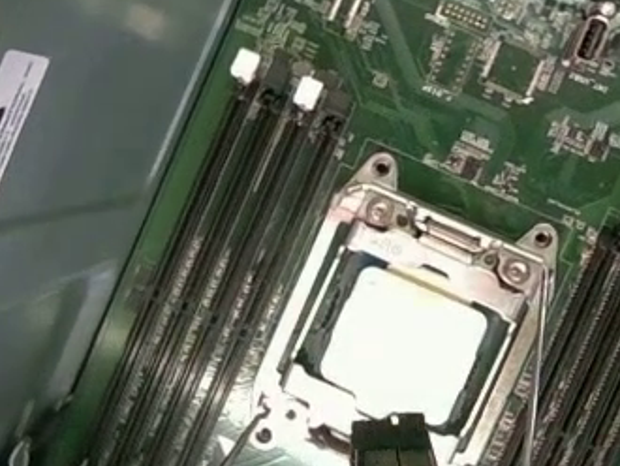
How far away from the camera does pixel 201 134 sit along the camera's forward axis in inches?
9.46

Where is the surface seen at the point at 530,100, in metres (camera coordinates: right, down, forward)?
(0.070, -0.042, 0.230)

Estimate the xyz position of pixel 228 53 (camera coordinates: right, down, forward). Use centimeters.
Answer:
(-2.6, -5.8, 23.7)

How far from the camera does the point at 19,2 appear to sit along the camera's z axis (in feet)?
0.393

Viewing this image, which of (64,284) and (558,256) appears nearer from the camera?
(64,284)

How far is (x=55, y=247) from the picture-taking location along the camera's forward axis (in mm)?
187

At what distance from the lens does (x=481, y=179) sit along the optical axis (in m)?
0.234

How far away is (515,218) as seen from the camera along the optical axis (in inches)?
9.23

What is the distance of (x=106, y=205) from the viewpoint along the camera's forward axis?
20.7 cm

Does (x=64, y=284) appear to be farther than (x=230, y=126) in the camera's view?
No

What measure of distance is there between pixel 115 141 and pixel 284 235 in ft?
0.220

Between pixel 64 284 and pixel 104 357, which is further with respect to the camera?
pixel 104 357

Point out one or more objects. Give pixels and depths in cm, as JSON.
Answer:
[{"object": "green motherboard", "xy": [542, 72], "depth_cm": 22.9}, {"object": "cpu cover", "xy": [438, 243], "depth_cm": 23.2}]

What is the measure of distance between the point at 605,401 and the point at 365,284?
0.274 ft

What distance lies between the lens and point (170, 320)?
245 mm

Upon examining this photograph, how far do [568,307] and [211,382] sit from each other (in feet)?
0.379

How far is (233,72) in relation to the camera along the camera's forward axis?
0.719 ft
